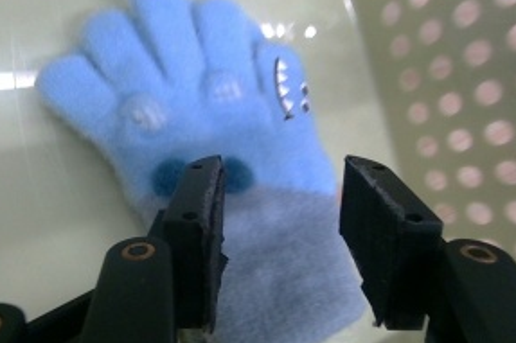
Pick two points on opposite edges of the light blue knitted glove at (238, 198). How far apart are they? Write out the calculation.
Real size ≈ 12.9 cm
Endpoints: (129, 6), (320, 342)
Size in the image = √((320 - 129)² + (342 - 6)²) = 386 px
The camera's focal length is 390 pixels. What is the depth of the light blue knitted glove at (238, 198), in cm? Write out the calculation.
Distance from the camera = focal length · real size / size in the image = 390 · 12.9 / 386 = 13.0 cm
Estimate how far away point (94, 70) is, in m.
0.13
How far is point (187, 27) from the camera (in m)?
0.14
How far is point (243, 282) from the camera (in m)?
0.12
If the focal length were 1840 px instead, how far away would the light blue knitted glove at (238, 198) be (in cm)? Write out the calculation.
Distance from the camera = focal length · real size / size in the image = 1840 · 12.9 / 386 = 61.5 cm
